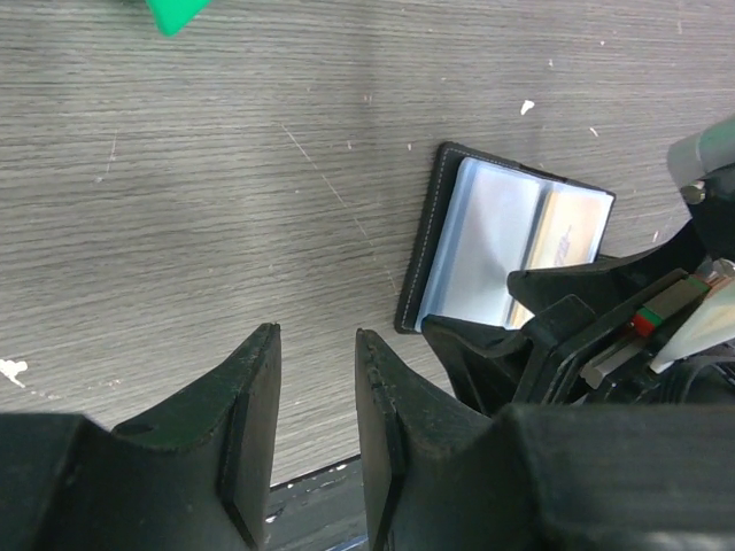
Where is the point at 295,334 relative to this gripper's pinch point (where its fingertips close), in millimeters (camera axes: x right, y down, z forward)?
(-20, 10, 93)

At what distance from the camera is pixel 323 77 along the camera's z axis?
0.21 m

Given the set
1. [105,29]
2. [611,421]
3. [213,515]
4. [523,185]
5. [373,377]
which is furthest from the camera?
[523,185]

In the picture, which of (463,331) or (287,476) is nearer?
(463,331)

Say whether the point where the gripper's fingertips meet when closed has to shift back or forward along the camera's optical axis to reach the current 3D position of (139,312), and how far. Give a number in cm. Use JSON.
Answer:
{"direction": "forward", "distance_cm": 4.8}

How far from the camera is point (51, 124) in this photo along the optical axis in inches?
6.36

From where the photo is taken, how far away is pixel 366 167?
237 mm

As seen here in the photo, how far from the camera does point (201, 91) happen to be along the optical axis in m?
0.19

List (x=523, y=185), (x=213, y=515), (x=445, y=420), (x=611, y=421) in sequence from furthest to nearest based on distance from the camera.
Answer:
1. (x=523, y=185)
2. (x=445, y=420)
3. (x=213, y=515)
4. (x=611, y=421)

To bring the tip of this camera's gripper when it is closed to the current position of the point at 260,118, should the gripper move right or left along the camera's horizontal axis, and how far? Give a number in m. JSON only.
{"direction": "left", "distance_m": 0.029}

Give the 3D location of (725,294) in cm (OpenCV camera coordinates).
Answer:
(11.5, 0.6, 16.9)

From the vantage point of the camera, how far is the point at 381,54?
226 mm

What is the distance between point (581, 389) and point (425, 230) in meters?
0.12

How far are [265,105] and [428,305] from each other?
0.446 feet

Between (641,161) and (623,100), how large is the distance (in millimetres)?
51

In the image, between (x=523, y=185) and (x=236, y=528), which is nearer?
(x=236, y=528)

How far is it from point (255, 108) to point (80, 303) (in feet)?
0.34

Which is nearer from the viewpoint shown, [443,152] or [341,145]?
[341,145]

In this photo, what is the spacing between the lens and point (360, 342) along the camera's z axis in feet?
0.43

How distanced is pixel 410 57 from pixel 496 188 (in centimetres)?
8.4

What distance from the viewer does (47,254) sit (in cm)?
17.1

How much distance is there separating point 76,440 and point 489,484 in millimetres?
31

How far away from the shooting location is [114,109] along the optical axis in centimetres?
17.2

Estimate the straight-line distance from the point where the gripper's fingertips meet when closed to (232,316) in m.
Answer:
0.09

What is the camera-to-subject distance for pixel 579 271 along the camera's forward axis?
0.25 m

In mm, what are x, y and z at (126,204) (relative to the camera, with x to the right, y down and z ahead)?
(-92, -27, 182)

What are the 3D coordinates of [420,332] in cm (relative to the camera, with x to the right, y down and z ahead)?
(2.9, 3.1, 27.6)
